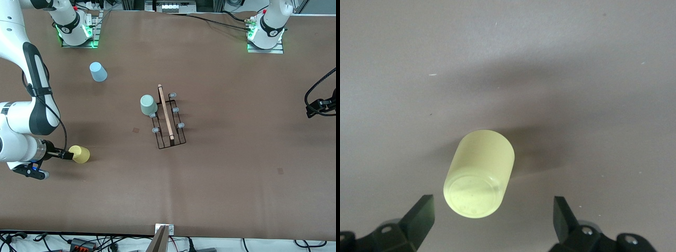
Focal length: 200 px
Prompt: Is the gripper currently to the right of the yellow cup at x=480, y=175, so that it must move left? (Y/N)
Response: Y

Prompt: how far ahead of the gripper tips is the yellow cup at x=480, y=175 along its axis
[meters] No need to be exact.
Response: 0.02 m more.

